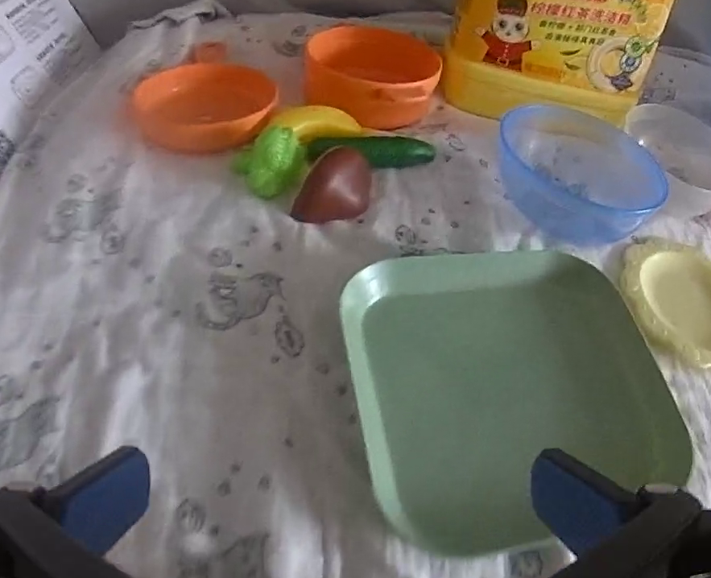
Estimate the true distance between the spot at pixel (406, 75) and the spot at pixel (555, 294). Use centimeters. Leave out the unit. 20.9
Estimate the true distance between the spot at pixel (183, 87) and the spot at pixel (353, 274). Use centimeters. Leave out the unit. 19.5
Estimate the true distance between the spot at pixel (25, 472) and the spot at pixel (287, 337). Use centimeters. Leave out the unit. 12.7
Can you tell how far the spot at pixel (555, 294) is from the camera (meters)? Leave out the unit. 0.289
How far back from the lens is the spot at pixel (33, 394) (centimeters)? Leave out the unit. 22.7
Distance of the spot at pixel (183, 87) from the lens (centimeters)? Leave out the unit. 38.0
